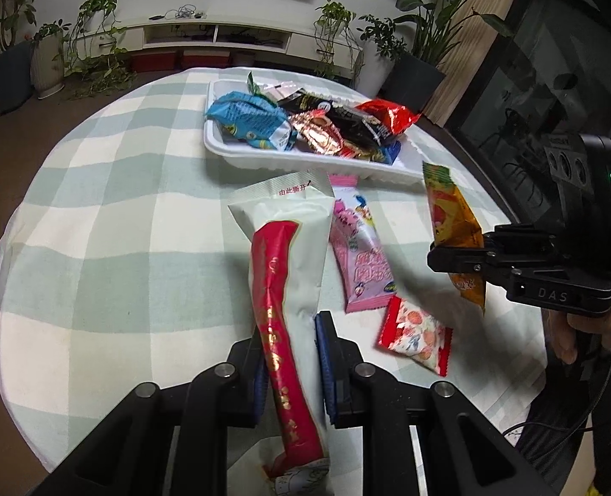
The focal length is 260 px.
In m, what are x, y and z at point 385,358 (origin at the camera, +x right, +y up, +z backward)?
(0.058, -0.078, -0.168)

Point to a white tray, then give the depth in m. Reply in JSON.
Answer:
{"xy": [234, 151], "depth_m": 0.193}

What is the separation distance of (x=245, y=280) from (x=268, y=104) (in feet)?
0.620

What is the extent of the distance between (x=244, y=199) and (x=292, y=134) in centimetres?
15.9

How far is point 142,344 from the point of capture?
4.87 inches

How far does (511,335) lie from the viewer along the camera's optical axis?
0.221m

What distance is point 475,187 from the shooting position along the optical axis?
41.2 cm

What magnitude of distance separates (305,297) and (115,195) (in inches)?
7.14

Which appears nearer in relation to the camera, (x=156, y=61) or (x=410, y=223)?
(x=410, y=223)

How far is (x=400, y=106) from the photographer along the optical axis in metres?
0.315

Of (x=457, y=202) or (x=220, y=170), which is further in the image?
(x=220, y=170)

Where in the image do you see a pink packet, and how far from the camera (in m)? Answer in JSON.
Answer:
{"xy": [359, 257], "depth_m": 0.186}

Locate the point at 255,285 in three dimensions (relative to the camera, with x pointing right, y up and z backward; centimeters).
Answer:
(-1.9, -1.4, -9.9)

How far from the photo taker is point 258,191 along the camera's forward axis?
0.130 metres

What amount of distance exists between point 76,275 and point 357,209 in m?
0.212

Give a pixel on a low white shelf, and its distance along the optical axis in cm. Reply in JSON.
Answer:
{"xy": [217, 37], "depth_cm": 127.2}

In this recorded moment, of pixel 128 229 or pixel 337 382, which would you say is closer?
pixel 337 382

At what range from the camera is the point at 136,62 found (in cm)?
119.7

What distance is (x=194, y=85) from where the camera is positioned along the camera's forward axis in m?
0.324

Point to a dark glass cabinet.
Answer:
(547, 87)

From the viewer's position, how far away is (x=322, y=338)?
0.317ft
